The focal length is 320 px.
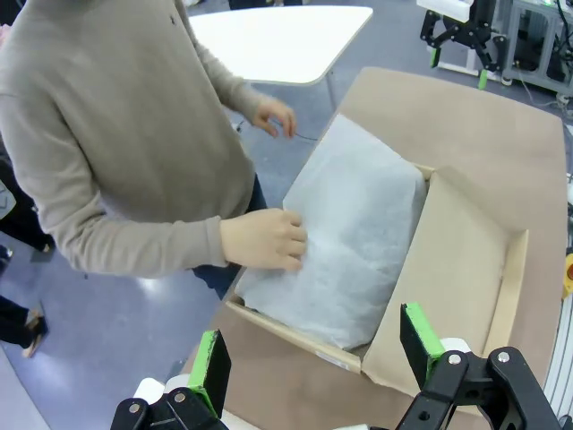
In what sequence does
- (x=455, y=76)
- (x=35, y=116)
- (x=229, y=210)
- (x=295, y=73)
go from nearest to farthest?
(x=35, y=116) < (x=229, y=210) < (x=295, y=73) < (x=455, y=76)

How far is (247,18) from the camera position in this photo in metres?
1.251

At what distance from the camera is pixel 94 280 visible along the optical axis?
193.9 cm

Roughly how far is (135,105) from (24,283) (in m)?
2.764

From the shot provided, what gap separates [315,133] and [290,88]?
1.755 feet

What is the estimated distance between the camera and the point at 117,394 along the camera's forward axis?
4.869ft

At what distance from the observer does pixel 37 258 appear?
226.4 cm

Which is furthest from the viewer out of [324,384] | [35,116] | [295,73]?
[295,73]

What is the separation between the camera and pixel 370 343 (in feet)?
1.443

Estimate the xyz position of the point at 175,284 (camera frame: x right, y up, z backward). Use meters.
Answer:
(-0.633, -0.367, -1.768)

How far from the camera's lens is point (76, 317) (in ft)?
5.979

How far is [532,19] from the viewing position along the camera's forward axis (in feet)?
4.554

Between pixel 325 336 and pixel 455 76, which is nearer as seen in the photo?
pixel 325 336

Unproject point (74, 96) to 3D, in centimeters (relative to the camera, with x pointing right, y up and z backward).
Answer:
(-30.1, 17.6, -37.0)

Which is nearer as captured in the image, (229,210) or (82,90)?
(82,90)

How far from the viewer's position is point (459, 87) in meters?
0.742

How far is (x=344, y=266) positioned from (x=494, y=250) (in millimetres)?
294

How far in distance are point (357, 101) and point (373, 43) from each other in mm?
2041

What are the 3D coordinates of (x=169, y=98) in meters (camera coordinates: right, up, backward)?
(-0.199, 0.207, -0.503)

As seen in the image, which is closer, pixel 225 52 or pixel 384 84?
pixel 384 84

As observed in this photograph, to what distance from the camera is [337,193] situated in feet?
1.673

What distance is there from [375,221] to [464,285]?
176 millimetres

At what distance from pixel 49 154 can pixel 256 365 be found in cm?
47.0
